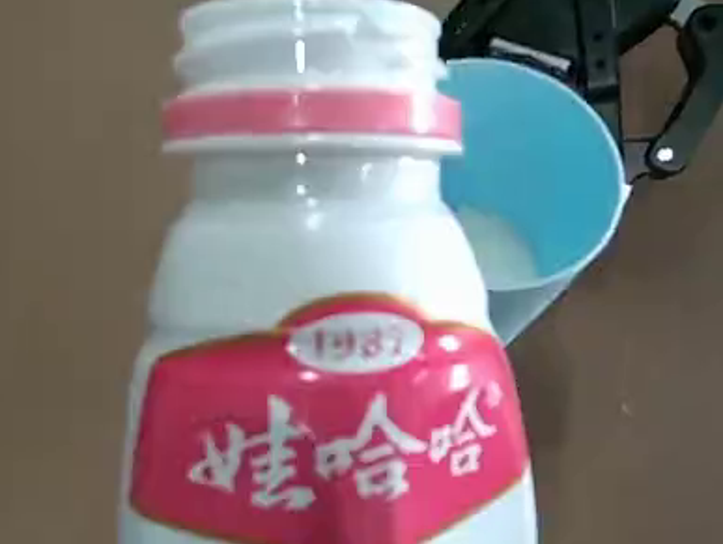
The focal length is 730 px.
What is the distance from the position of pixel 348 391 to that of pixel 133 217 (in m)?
0.23

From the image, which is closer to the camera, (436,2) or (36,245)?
(36,245)

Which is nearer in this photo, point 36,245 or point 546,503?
point 546,503

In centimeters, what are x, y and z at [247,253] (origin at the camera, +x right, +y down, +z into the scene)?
(-1.3, -0.2, 8.2)

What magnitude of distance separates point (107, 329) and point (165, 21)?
0.15 meters

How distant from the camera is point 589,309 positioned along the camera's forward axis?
27.5 centimetres

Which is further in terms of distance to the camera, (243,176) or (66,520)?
(66,520)

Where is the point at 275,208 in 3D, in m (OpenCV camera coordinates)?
(-0.010, -0.007, 0.083)

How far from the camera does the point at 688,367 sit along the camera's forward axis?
264mm

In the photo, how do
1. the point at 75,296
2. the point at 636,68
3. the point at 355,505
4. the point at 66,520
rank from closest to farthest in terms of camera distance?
the point at 355,505 → the point at 66,520 → the point at 75,296 → the point at 636,68

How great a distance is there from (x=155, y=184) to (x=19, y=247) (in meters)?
0.06

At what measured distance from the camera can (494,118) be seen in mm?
234

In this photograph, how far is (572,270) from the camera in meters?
0.19

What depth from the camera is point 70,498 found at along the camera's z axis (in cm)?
23.9

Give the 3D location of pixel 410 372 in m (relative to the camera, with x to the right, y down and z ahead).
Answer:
(0.005, 0.011, 0.076)

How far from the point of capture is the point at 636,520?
0.24 metres

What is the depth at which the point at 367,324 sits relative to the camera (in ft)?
0.25

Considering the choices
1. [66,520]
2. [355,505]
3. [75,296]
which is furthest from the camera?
[75,296]

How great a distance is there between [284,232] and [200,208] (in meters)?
0.01

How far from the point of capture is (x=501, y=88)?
0.23m

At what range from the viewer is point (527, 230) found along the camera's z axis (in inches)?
10.24

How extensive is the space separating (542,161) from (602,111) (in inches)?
0.94

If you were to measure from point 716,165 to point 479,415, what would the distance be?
274 mm
